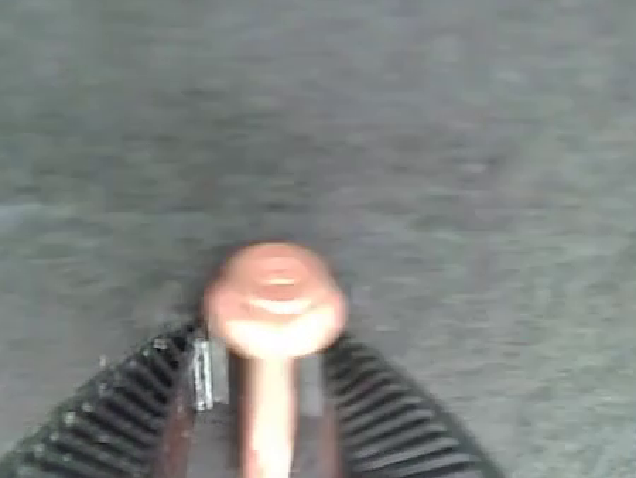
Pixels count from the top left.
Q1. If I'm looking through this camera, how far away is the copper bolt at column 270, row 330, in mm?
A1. 108 millimeters.

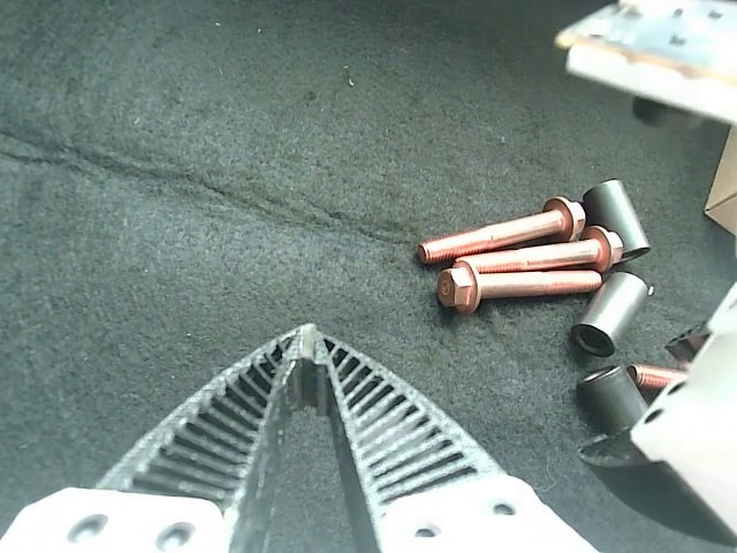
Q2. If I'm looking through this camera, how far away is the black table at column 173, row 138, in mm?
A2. 238 millimeters.

